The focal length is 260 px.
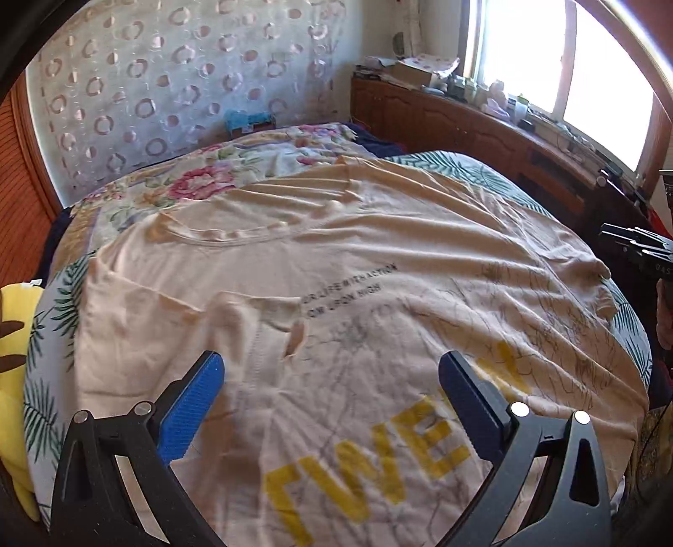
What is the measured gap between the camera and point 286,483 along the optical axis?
0.097m

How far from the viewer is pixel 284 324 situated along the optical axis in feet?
0.507

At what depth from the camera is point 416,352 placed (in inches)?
5.67

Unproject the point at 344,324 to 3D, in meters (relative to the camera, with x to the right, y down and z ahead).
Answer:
(0.009, 0.025, 0.156)

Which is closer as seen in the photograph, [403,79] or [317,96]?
[403,79]

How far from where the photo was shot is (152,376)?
0.415 ft

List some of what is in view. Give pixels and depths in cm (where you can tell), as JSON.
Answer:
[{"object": "yellow plush toy", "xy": [12, 332]}, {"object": "pale peach T-shirt", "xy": [358, 260], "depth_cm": 19.0}, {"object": "bed", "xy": [126, 202], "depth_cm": 70.8}]

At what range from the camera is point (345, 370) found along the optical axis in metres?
0.137

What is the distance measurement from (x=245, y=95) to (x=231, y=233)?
5.849ft

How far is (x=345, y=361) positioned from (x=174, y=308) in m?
0.119

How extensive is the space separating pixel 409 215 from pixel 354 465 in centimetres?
20.7

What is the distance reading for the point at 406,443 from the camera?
111 millimetres

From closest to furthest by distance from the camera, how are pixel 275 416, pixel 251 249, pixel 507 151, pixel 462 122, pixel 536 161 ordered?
pixel 275 416 → pixel 251 249 → pixel 536 161 → pixel 507 151 → pixel 462 122

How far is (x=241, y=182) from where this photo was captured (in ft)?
2.518

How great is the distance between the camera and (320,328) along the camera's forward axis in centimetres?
15.4

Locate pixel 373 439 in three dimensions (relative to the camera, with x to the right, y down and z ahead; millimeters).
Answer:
(22, 78, 113)

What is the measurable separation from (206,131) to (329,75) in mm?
994

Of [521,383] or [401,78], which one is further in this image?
[401,78]
